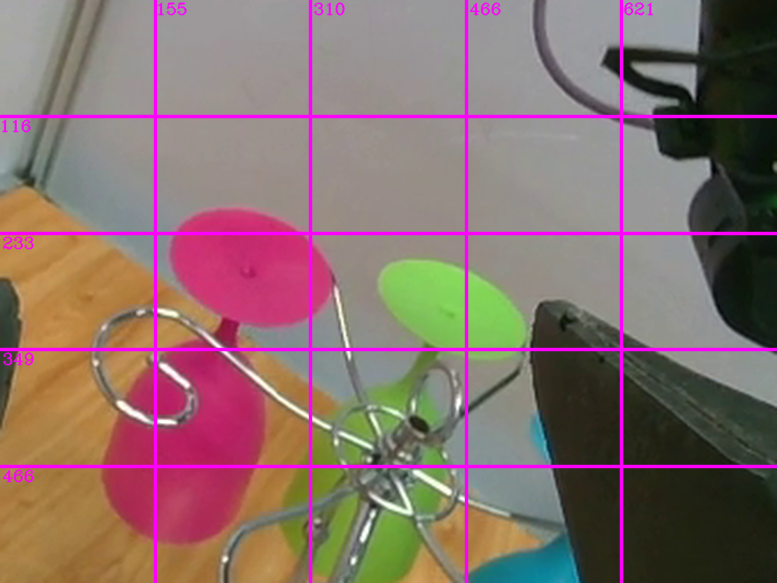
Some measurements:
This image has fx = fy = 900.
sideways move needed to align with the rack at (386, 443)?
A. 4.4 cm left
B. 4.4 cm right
B

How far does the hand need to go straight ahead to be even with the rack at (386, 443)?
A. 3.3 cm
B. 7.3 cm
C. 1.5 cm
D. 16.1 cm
B

